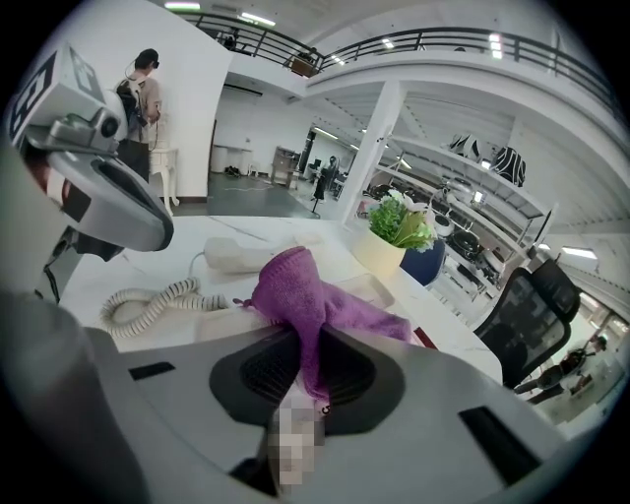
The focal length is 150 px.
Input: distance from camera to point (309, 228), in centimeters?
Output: Its depth is about 42.4 cm.
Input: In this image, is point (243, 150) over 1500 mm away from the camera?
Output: yes
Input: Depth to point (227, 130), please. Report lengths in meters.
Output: That's 3.007 m.
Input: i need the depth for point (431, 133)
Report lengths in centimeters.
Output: Roughly 215.1 cm.
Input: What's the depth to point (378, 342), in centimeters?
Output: Close to 6.6 cm.
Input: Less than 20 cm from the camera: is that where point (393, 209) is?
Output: no
